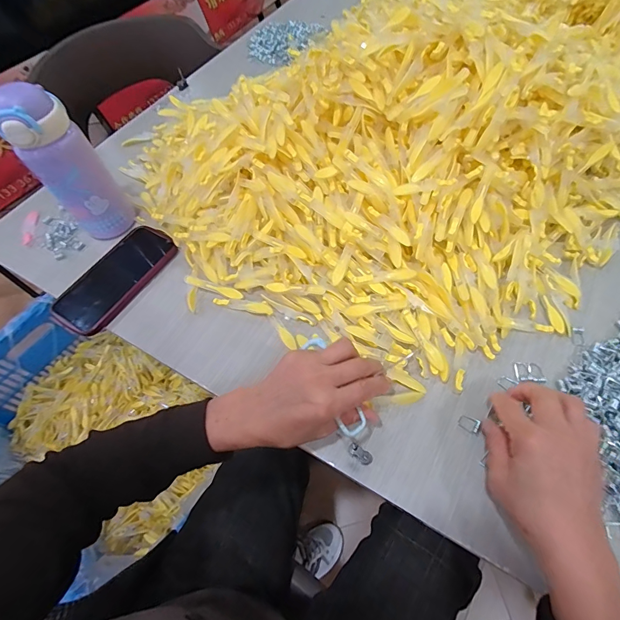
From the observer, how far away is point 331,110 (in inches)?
19.70

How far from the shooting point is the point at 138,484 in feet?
1.18

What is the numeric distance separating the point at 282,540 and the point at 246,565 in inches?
2.66

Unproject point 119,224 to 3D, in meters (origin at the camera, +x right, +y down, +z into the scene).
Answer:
(-0.271, -0.124, 0.550)

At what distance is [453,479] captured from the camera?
354 millimetres

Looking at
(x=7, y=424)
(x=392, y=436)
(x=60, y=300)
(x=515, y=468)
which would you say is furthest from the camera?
(x=7, y=424)

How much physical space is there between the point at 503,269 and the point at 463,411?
190 mm

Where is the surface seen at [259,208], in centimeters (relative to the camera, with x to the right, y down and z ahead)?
(-6.8, -14.0, 51.4)

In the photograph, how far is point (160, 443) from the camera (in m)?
0.35

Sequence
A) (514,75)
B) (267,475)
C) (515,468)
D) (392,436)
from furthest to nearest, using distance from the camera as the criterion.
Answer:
(267,475)
(514,75)
(392,436)
(515,468)

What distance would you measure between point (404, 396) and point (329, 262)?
0.602ft

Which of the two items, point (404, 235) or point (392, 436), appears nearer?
point (392, 436)

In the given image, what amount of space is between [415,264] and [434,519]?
280 millimetres

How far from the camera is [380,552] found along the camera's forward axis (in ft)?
1.24

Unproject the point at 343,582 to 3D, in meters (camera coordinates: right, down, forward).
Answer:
(0.039, 0.308, 0.421)

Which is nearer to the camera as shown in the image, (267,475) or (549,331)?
(549,331)

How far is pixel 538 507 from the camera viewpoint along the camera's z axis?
0.867ft

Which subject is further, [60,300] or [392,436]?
[60,300]

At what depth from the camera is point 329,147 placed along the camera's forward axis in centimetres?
49.6

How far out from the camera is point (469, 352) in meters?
0.42

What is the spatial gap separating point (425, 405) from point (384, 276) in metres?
0.16

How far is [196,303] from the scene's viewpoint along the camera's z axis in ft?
1.60

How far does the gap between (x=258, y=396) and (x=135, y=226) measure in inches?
14.43
